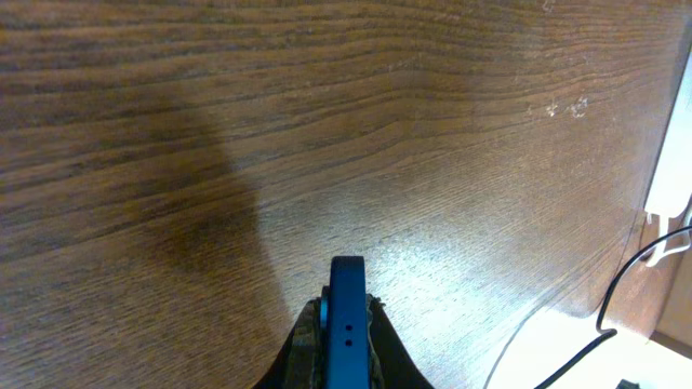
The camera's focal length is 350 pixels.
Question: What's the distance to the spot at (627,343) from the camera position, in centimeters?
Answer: 56.7 centimeters.

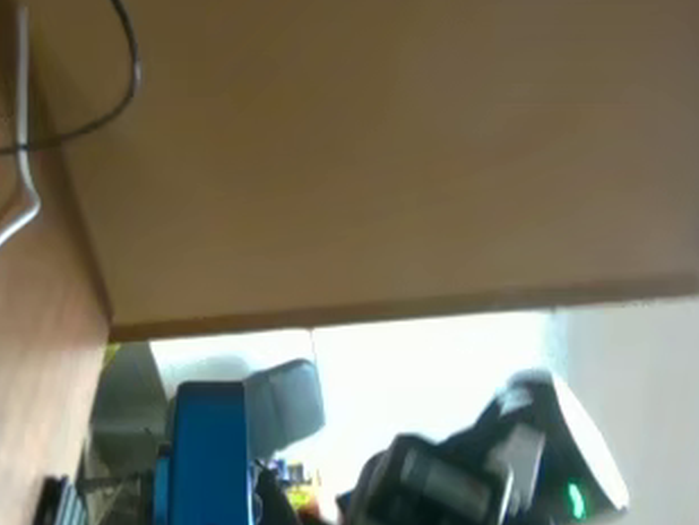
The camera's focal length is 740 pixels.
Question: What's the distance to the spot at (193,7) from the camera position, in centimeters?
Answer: 80.1 centimeters.

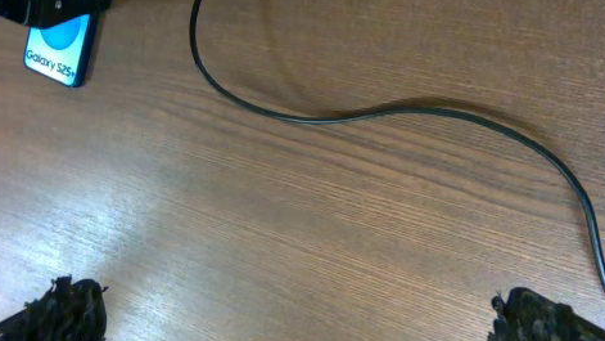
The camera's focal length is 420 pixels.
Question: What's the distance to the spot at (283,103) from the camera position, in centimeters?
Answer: 31.1 centimeters.

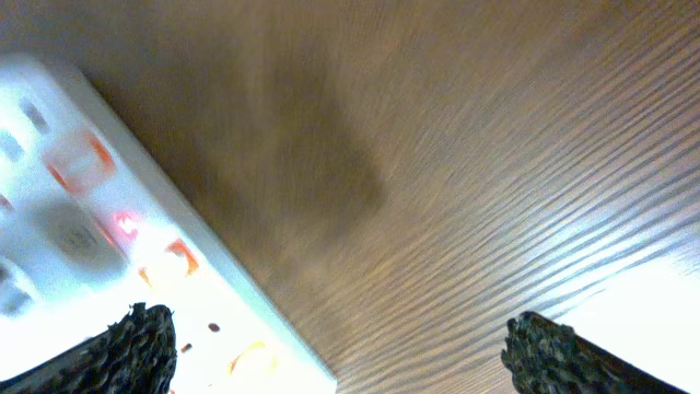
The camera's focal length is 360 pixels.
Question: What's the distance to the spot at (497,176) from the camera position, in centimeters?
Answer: 15.1 centimeters.

